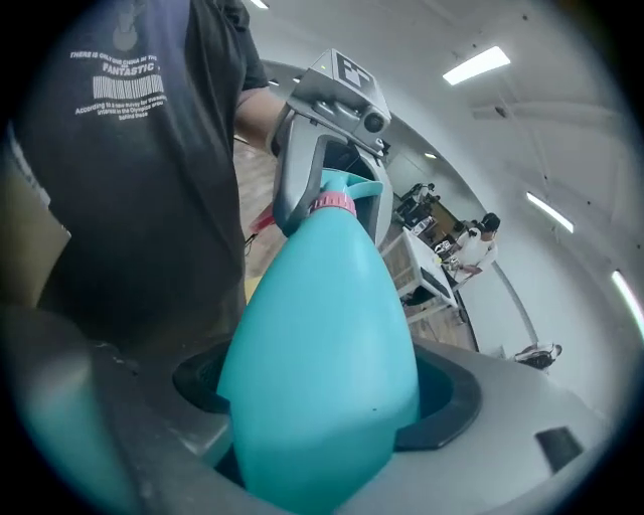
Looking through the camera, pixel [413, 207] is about 450cm away.
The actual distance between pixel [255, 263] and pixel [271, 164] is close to 282cm.
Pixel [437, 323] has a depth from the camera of 236cm.
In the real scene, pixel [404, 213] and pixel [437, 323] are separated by 381cm, point to point.
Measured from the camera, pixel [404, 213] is 485cm away.
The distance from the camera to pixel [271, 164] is 315cm.
